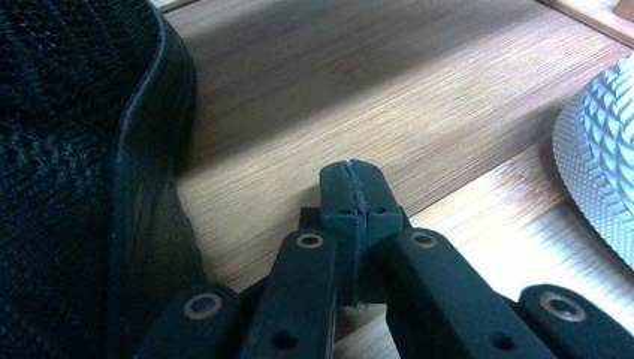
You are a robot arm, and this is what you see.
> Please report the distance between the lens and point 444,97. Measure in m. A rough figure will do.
About 0.14 m from the camera.
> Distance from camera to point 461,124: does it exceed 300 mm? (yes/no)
No.
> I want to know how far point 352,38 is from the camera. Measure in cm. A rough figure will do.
It's 17 cm away.
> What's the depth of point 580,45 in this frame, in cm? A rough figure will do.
Roughly 15 cm from the viewpoint.
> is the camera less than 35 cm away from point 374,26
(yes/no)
Yes.
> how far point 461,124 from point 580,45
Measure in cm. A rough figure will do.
Somewhere around 7 cm.
